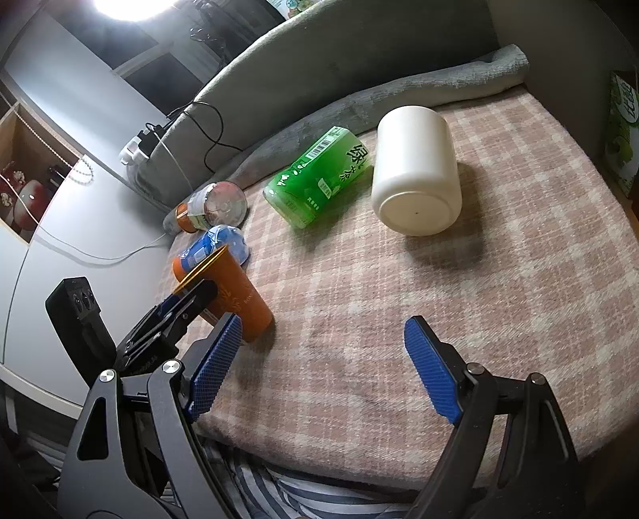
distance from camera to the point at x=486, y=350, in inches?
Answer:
4.9
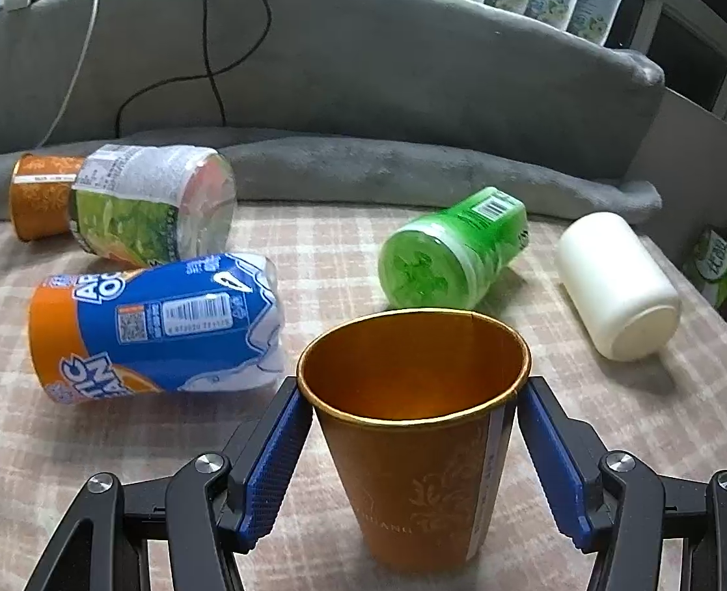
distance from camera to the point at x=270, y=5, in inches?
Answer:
10.2
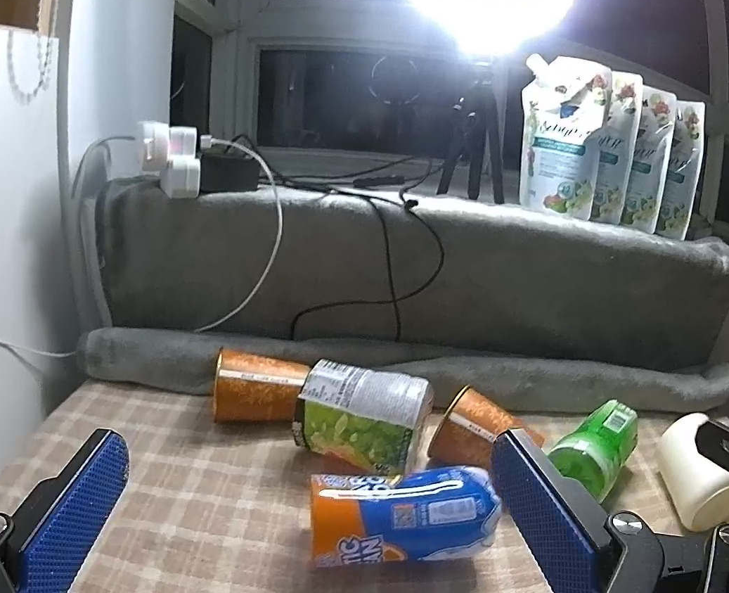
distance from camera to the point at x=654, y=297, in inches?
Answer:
17.7
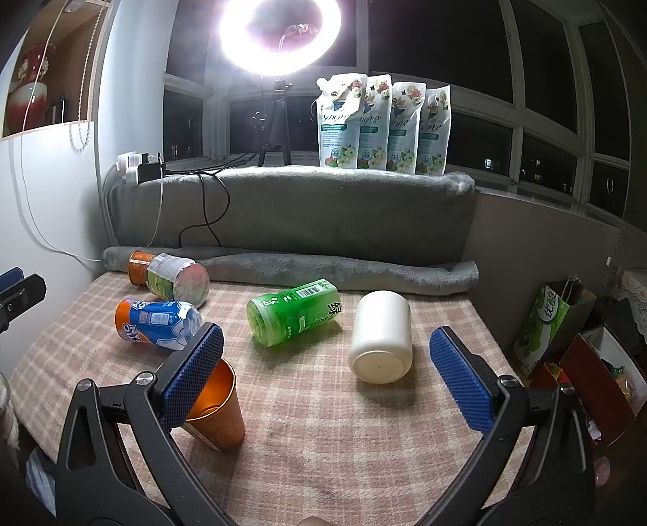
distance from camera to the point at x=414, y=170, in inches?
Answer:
19.6
